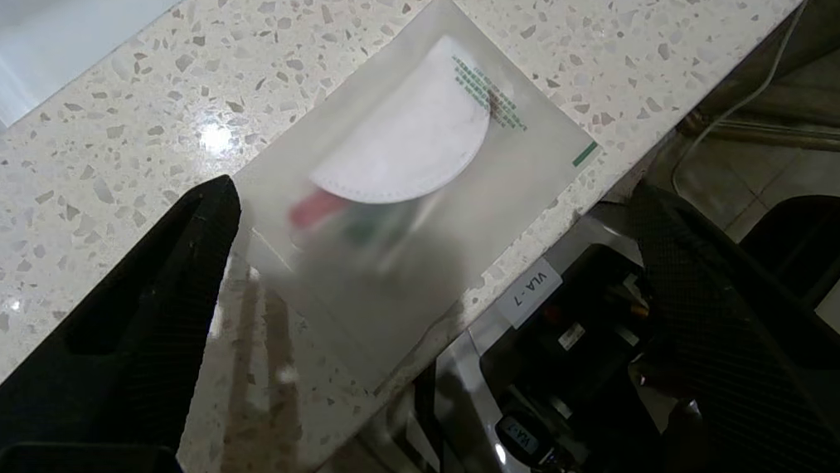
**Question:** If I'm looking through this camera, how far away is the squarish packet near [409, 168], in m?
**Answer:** Approximately 0.159 m.

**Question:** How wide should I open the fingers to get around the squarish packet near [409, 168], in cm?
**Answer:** 6.9 cm wide.

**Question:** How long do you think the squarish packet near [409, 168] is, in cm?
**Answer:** I'd say 9.9 cm.

